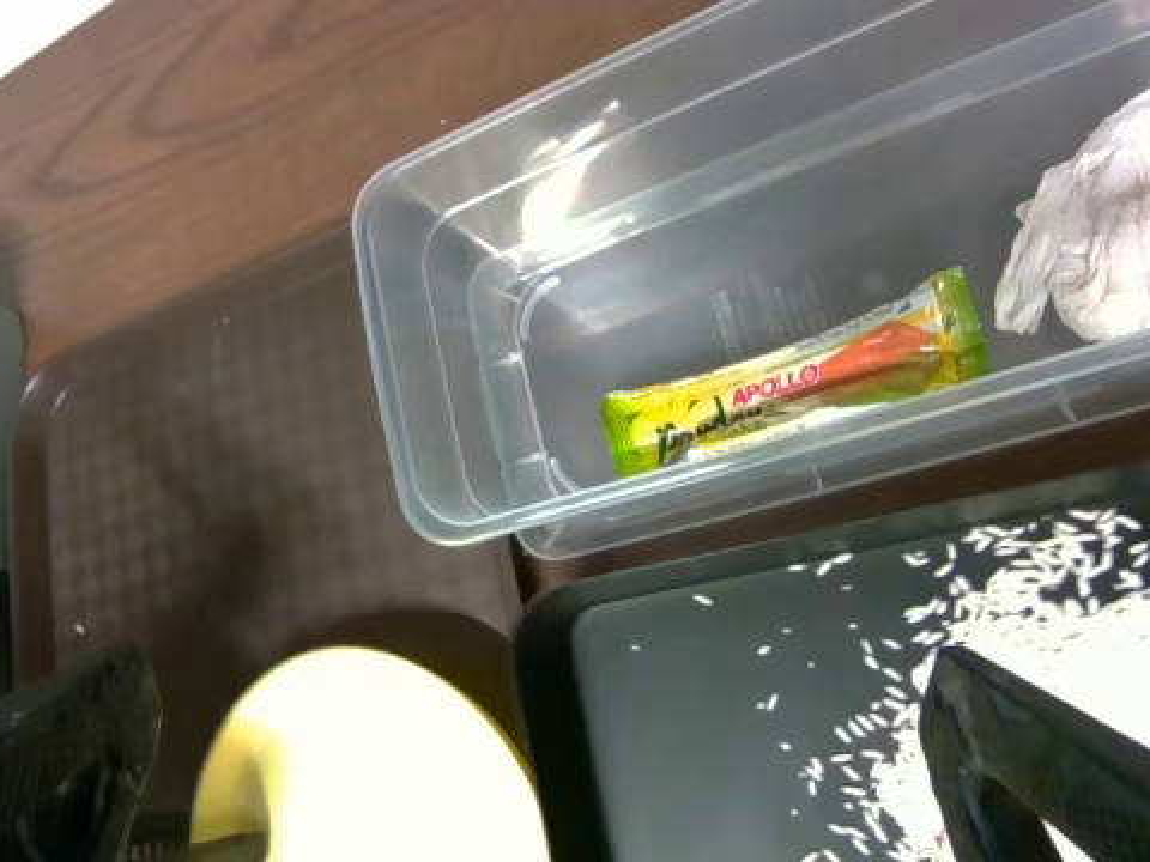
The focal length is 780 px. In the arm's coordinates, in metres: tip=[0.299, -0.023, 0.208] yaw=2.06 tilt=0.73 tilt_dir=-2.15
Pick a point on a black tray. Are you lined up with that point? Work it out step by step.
Black tray: pixel (672, 781)
Spot straight below the gripper: (757, 626)
Offset right in the picture ≈ -0.033 m
Offset up in the picture ≈ -0.058 m
Picture right, in the arm's axes = (cos(yaw), sin(yaw)) = (cos(2.06), sin(2.06)) = (-0.470, 0.883)
Picture up, in the arm's axes = (-sin(yaw), cos(yaw)) = (-0.883, -0.470)
Move = offset right · picture right + offset up · picture up = -0.033 · (-0.470, 0.883) + (-0.058) · (-0.883, -0.470) = (0.067, -0.002) m
Target = tip + move = (0.299, -0.023) + (0.067, -0.002) = (0.366, -0.025) m
Distance to move = √(0.067² + (-0.002)²) = 0.067 m
Lined up (within 0.02 m)? 0.067 ≥ 0.02, so no
